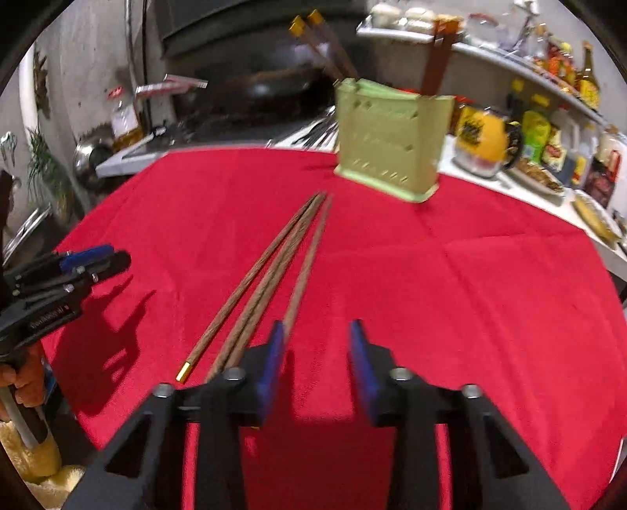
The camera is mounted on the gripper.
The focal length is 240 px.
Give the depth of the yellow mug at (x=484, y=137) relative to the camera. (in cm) approximately 29 cm
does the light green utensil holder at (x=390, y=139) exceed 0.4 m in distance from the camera no
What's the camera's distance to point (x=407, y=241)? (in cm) approximately 22 cm
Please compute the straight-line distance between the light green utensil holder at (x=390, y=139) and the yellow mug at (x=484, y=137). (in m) approximately 0.21 m
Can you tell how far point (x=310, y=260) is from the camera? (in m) approximately 0.21 m
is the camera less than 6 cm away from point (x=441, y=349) no
